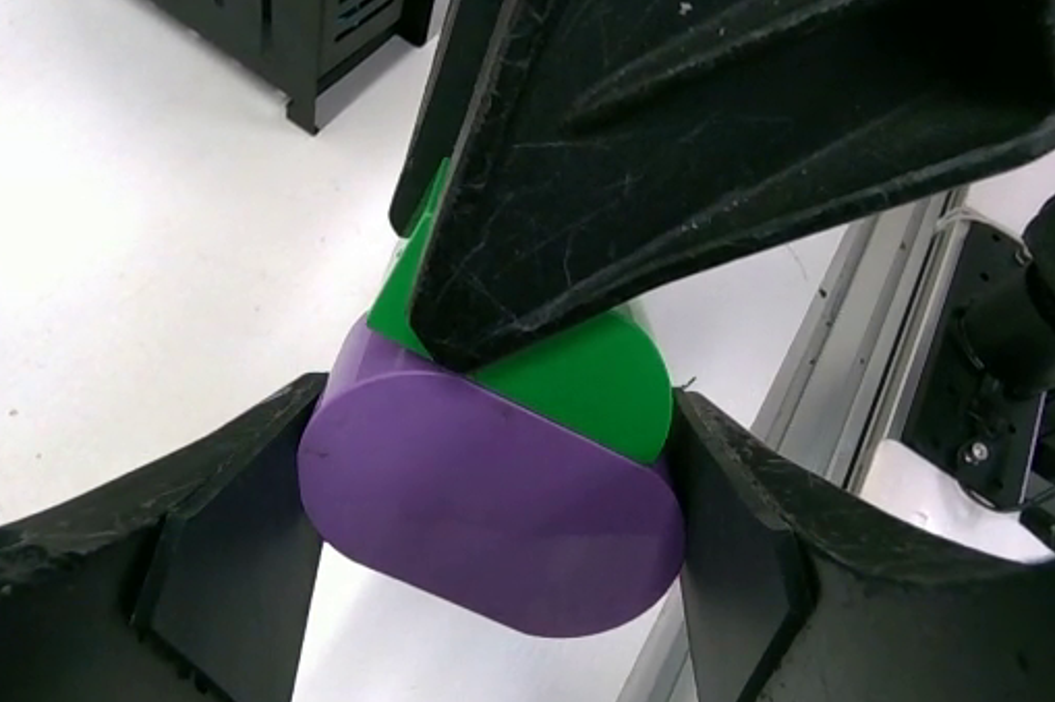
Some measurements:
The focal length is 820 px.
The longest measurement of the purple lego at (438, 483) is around 6.1 cm.
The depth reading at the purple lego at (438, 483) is 12.0 cm.
